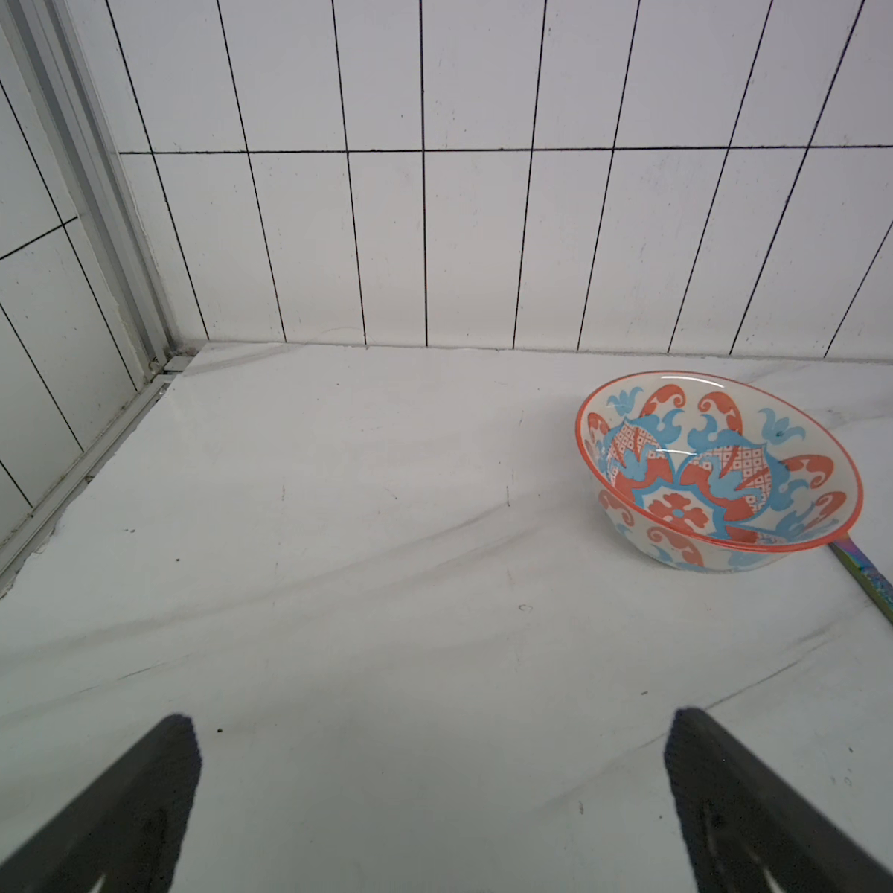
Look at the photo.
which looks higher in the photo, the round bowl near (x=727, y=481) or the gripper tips The round bowl near (x=727, y=481) is higher in the photo.
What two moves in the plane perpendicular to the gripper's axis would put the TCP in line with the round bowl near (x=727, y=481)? In the gripper's own frame, pointing the fingers straight at the round bowl near (x=727, y=481) calls for a shift of 7 inches right and 2 inches down.
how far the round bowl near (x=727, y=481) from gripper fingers The Euclidean distance from the gripper fingertips to the round bowl near (x=727, y=481) is 10 inches.
